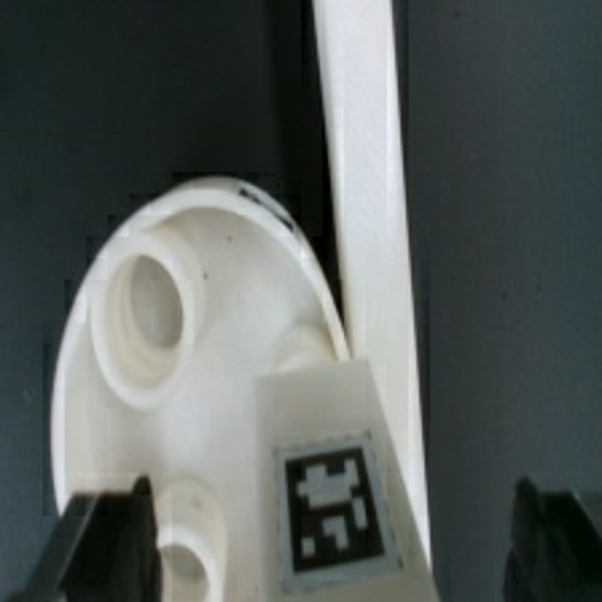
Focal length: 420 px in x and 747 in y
Q1. Looking at this photo, what's the depth of the point at (412, 428), in cm? A rough figure will do. Leave out the unit.
A1. 15

Q2. Please report the distance between the lens and the point at (267, 95). Answer in cm. A rough figure will do. Leave out the unit.
A2. 16

Q3. Compute the depth of the point at (460, 219) in camera coordinates. Answer in cm. A rough figure will do. Leave out the unit.
A3. 17

Q4. Between the point at (135, 377) and the point at (267, 95), what's the distance, in cm? A rough figure will do. Leave out the unit.
A4. 7

